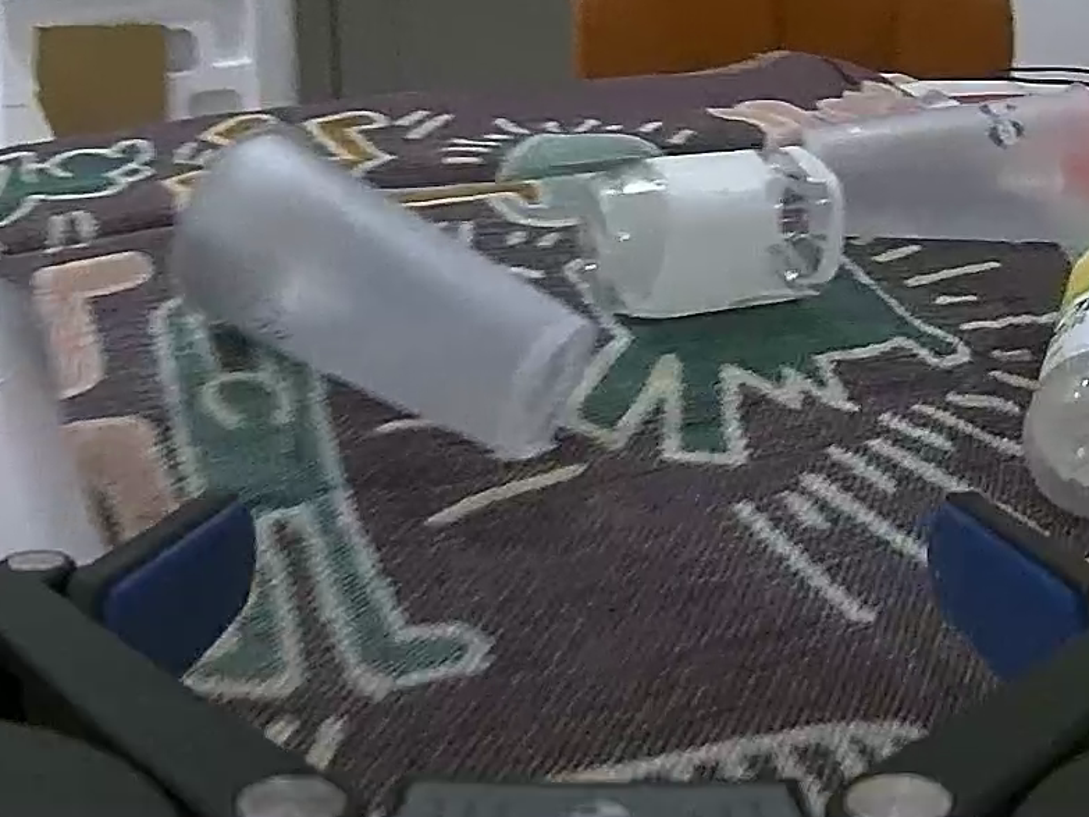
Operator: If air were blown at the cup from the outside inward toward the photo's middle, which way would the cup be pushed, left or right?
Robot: right
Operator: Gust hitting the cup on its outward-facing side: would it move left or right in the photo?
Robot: right
